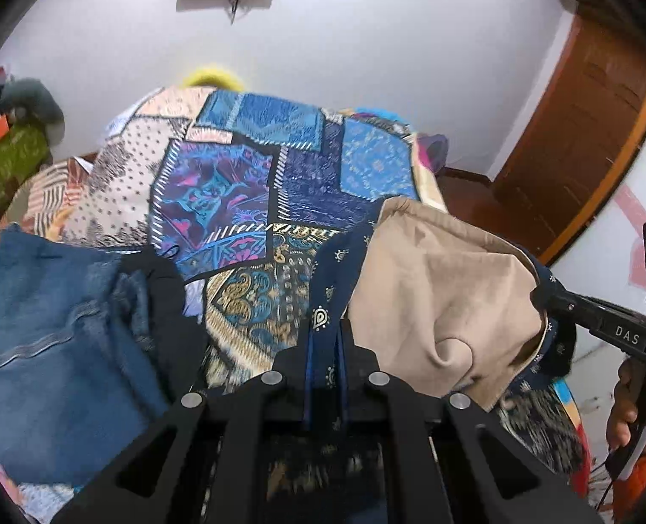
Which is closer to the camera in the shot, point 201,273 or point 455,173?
point 201,273

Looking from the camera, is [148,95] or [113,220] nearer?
[113,220]

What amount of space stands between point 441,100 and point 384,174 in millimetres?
1197

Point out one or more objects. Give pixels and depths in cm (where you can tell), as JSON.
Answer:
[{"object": "hoodie", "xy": [432, 295]}, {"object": "black garment", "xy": [168, 312], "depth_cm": 22.1}]

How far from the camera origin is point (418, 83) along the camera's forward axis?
113.3cm

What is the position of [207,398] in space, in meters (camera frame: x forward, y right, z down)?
(0.068, -0.037, 0.043)

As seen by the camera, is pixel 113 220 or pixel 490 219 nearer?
pixel 113 220

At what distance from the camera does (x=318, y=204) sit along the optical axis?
427mm

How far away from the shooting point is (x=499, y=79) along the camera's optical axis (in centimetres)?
109.7

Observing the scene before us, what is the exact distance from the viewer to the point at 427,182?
0.609m

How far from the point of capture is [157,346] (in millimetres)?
185

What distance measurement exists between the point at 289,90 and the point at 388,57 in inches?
21.01

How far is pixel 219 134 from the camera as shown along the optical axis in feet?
1.305

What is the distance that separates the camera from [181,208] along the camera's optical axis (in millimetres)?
321

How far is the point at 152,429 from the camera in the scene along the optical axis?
1.94 inches

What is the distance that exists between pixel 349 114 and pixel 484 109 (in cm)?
144.5

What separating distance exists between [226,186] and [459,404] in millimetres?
337

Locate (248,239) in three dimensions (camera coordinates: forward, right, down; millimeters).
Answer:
(261, -77, -23)
